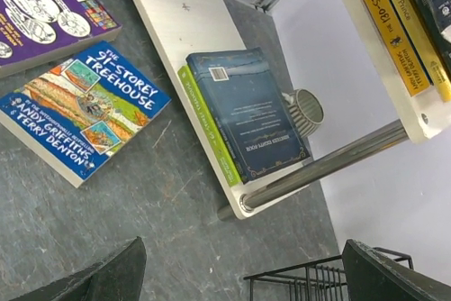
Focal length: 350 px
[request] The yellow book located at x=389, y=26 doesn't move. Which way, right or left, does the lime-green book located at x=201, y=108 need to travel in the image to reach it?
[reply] right
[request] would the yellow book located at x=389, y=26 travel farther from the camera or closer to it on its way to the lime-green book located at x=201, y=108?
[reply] farther
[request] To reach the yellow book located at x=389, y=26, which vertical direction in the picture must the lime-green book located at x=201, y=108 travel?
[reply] up
